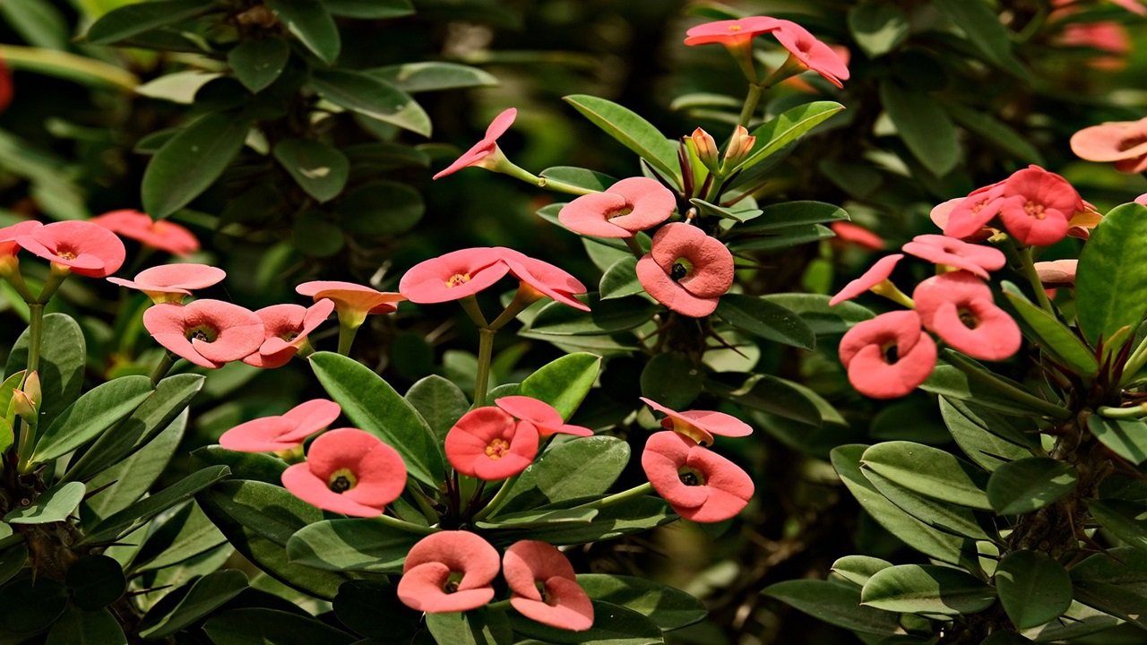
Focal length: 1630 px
Whats the length of the glossy green leaf at pixel <381, 413>
around 0.045 metres

How long is the pair of pink flowers at pixel <476, 571> physically?
around 0.043 metres

Teleop here, how wide is the small green leaf at pixel <1030, 485> so I can set the jaws?
around 0.013 metres

What's the overall length of the red flower at pixel <348, 474>?
around 0.028 metres

In the real world, how long is the single petal flower at pixel <205, 331>?
around 0.030 metres

Give an estimate of the distance between the red flower at pixel <348, 474> and the small green leaf at pixel <1030, 485>.
around 0.168 metres

